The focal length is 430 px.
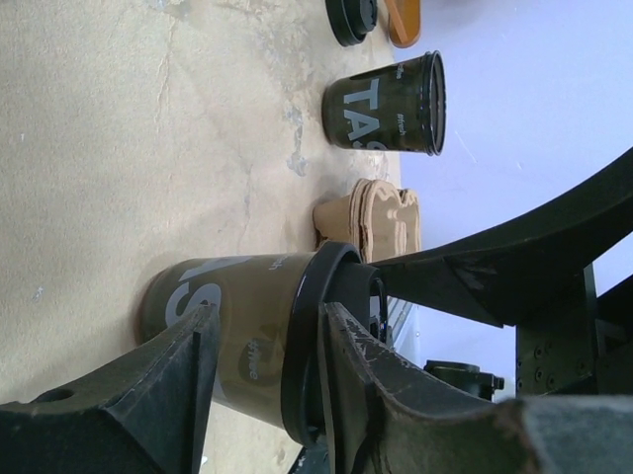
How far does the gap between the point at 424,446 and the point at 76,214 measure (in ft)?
0.555

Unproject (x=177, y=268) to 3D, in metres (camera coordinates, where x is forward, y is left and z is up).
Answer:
(0.212, 0.071, -0.016)

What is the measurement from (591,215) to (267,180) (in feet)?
0.692

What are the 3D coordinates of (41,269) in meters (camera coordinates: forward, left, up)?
(0.156, 0.106, -0.012)

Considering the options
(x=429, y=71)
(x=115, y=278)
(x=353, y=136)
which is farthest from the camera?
(x=353, y=136)

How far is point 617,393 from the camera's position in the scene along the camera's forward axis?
0.135 meters

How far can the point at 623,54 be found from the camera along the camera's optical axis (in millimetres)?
565

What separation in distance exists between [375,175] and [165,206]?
1.239 ft

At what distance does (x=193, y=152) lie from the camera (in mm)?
236

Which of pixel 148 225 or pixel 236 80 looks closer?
pixel 148 225

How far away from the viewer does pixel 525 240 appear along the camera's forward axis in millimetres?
163

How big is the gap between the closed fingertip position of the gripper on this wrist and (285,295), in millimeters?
14

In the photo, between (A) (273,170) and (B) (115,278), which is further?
(A) (273,170)

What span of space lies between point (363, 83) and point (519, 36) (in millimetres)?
363

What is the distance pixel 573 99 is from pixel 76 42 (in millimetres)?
632

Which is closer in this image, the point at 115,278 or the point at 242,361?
the point at 242,361

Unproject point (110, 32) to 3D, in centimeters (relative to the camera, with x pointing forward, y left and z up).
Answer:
(18.2, 9.2, 9.1)

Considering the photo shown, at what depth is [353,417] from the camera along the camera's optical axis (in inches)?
3.43

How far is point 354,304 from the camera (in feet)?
0.524

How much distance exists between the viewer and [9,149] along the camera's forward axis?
0.475ft

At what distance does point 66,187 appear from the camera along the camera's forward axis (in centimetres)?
16.5

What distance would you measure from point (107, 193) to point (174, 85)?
0.239 ft

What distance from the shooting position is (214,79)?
0.250m

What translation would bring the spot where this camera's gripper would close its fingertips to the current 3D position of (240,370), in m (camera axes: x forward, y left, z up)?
(0.014, 0.013, -0.025)

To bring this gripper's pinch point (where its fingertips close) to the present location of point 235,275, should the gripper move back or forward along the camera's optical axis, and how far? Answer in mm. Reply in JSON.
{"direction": "forward", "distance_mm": 36}

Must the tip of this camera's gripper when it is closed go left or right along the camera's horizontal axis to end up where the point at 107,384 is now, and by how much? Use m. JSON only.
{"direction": "left", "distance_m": 0.022}

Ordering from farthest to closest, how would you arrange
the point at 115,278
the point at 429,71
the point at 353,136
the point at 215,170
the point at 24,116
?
the point at 353,136 → the point at 429,71 → the point at 215,170 → the point at 115,278 → the point at 24,116
